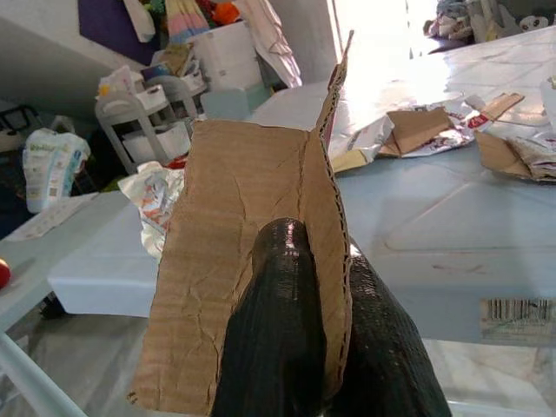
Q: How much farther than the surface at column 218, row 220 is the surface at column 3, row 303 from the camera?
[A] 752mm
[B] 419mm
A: A
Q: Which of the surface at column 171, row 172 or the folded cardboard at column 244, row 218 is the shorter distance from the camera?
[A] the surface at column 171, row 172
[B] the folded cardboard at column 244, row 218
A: B
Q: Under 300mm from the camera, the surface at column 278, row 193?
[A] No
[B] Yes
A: B
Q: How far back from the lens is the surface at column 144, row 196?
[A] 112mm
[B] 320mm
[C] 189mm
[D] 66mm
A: B
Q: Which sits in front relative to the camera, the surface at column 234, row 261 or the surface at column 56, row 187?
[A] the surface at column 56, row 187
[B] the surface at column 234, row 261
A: B
